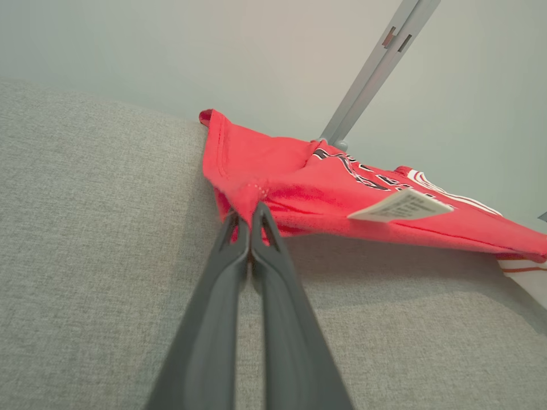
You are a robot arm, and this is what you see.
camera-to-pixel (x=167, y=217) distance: 194 mm
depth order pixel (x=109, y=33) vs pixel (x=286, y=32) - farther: Pixel (x=286, y=32)
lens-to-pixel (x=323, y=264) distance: 224 mm
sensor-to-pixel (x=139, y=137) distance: 238 mm
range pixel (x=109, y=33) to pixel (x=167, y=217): 393 mm
